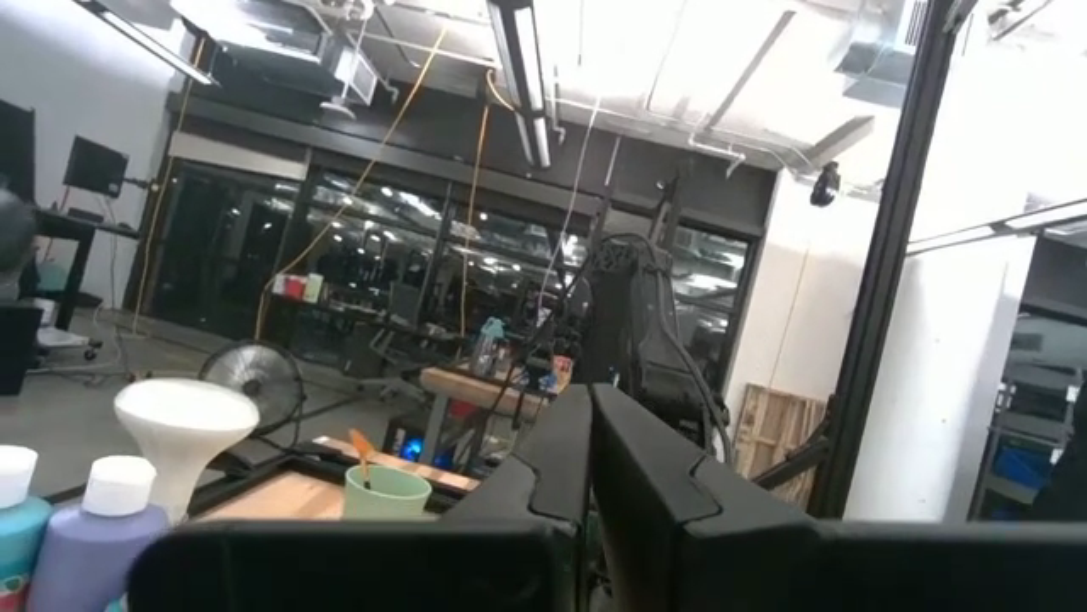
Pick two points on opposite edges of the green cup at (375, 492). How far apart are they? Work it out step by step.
Actual size ≈ 7.9 cm
Edges: (345, 492), (430, 492)
Size in the image = 430 - 345 = 85 px
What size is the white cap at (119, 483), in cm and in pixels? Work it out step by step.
Actual size ≈ 2.9 cm
Edges: (111, 515), (127, 456)
Size in the image = √((127 - 111)² + (515 - 456)²) = 61 px
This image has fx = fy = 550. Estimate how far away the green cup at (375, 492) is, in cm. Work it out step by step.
Distance from the camera = focal length × actual size / size in the image = 550 × 7.9 / 85 = 51.1 cm
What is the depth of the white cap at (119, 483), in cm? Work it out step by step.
Distance from the camera = focal length × actual size / size in the image = 550 × 2.9 / 61 = 26.1 cm
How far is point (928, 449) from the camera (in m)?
3.590
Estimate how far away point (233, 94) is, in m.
4.698
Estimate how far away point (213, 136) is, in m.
4.637
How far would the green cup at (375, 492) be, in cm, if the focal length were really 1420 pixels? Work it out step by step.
Distance from the camera = focal length × actual size / size in the image = 1420 × 7.9 / 85 = 132.0 cm
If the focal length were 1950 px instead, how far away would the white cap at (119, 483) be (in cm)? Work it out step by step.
Distance from the camera = focal length × actual size / size in the image = 1950 × 2.9 / 61 = 92.7 cm
